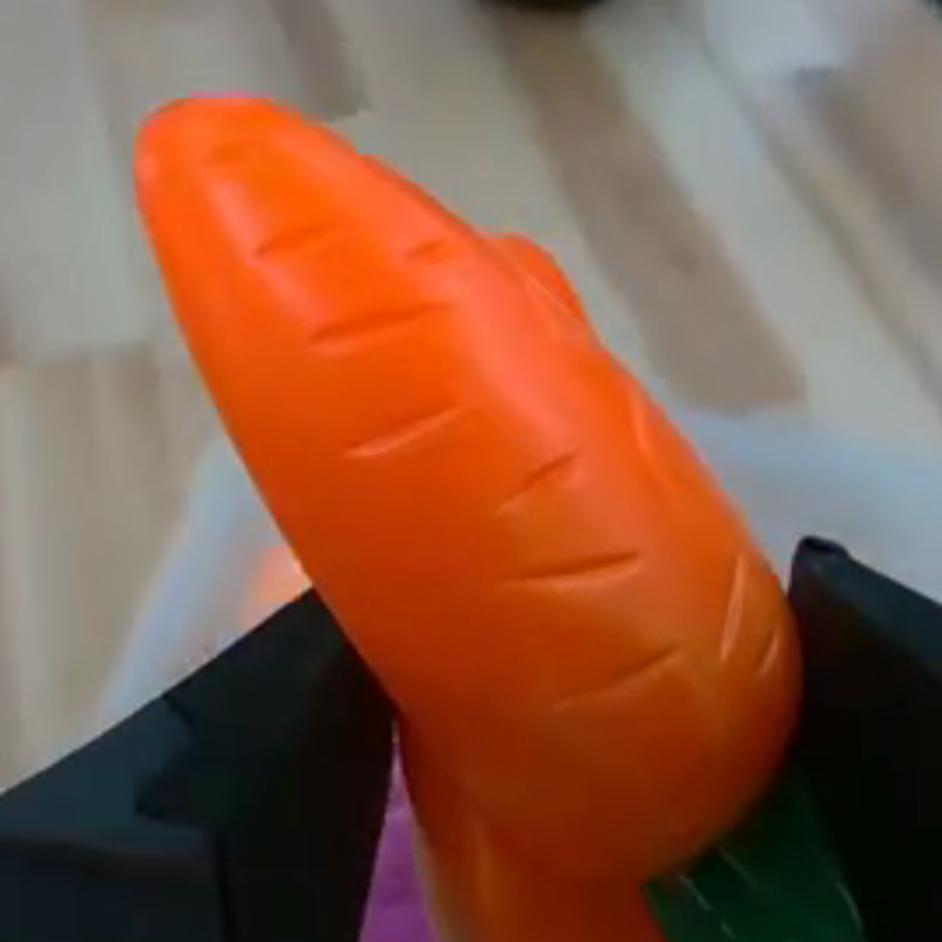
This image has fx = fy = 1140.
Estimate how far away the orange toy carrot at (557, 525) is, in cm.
8.7
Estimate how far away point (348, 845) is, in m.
0.083
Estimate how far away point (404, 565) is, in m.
0.081
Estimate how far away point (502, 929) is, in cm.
9.0
